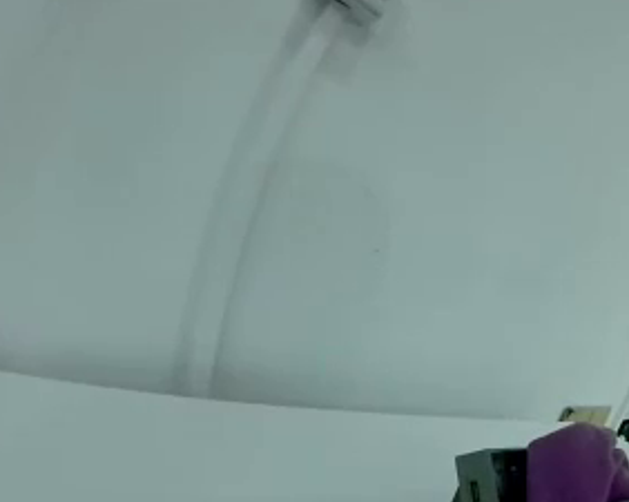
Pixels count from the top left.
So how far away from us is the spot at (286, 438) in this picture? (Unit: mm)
317 mm
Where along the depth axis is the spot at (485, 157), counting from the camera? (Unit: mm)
511 mm
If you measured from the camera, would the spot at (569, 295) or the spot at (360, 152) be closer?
the spot at (360, 152)
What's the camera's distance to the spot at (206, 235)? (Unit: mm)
401 mm
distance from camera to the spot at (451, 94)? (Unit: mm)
472 mm
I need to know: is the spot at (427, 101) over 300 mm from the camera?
yes
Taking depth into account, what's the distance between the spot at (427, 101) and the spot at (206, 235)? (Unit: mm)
322 mm
